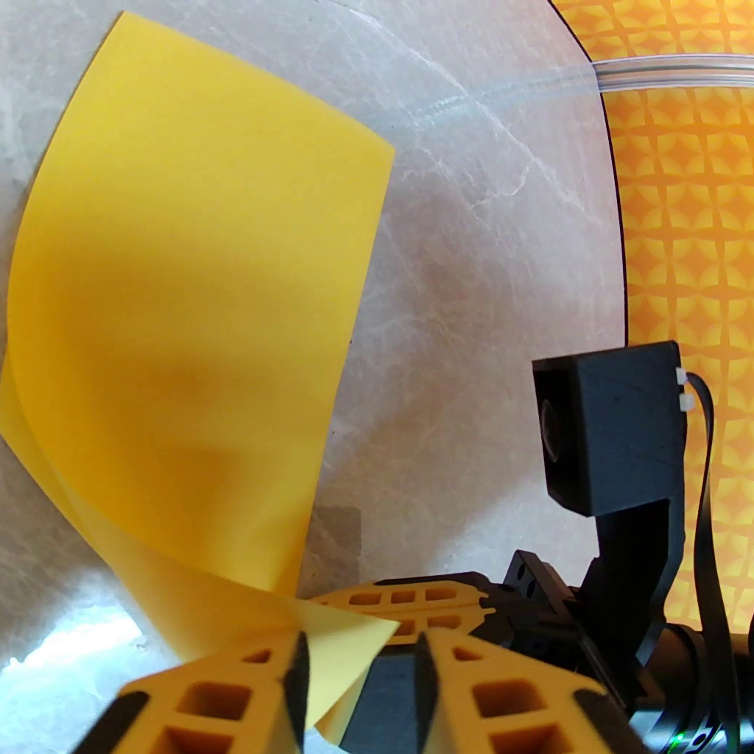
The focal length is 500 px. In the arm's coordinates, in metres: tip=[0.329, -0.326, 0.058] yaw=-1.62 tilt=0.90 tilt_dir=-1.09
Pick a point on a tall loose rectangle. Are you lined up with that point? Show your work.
Tall loose rectangle: at (195, 280)
Where the gripper would land, going straight down: (196, 561)
Gap right in the image: about 0.001 m
Gap up in the image: about 0.072 m
Image right, in the arm's axes = (cos(yaw), sin(yaw)) = (cos(-1.62), sin(-1.62)) = (-0.049, -0.999)
Image up, in the arm's axes = (-sin(yaw), cos(yaw)) = (0.999, -0.049)
Move = gap right * image right + gap up * image up = 0.001 * (-0.049, -0.999) + 0.072 * (0.999, -0.049) = (0.072, -0.005) m
Target = tip + move = (0.329, -0.326) + (0.072, -0.005) = (0.401, -0.331) m
Length of the move = sqrt(0.072^2 + (-0.005)^2) = 0.072 m
Lined up (within 0.02 m)? 0.072 >= 0.02, so no
